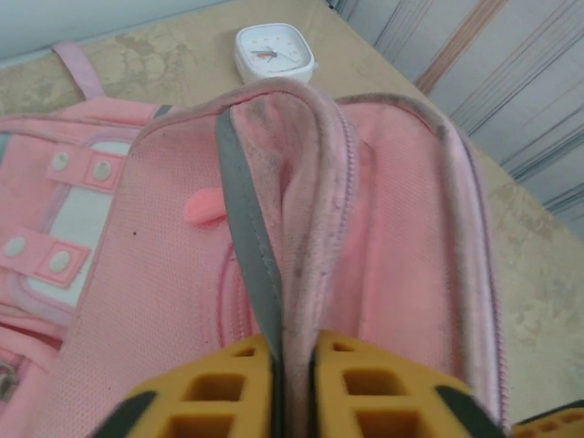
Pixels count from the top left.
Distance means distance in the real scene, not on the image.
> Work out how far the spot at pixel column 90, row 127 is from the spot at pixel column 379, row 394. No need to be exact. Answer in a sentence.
The distance of the spot at pixel column 90, row 127 from the spot at pixel column 379, row 394 is about 33 cm.
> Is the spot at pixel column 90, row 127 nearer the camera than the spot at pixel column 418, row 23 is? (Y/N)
Y
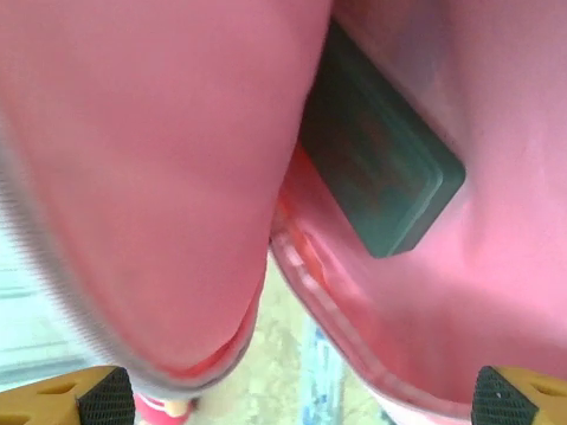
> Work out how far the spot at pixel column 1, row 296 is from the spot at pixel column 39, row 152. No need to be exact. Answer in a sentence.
The distance of the spot at pixel column 1, row 296 from the spot at pixel column 39, row 152 is about 66 cm.
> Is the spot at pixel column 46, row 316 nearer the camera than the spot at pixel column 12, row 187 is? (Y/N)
N
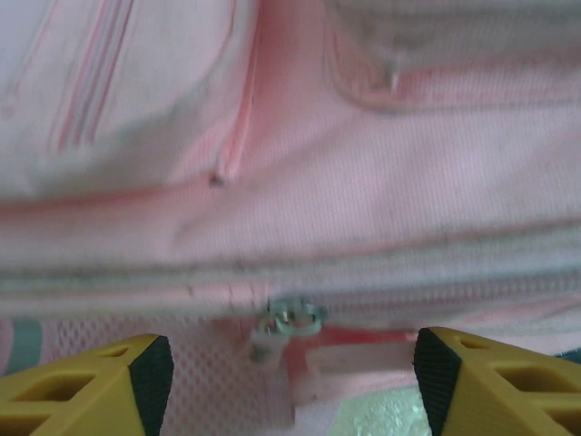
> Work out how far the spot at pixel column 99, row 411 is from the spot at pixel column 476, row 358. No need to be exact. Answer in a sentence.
The distance of the spot at pixel column 99, row 411 from the spot at pixel column 476, row 358 is about 7 cm.
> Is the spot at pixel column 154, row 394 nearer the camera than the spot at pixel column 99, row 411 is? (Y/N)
N
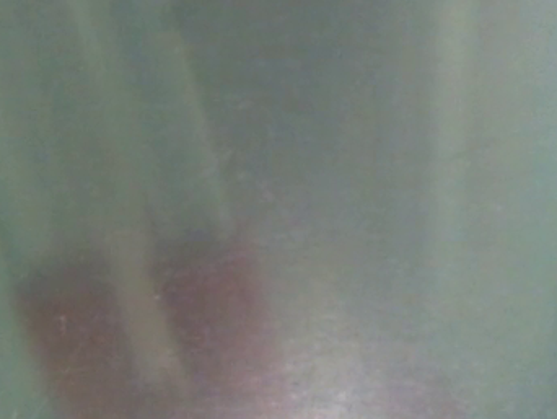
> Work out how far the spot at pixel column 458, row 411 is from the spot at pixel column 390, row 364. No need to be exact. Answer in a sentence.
The distance of the spot at pixel column 458, row 411 from the spot at pixel column 390, row 364 is about 1 cm.
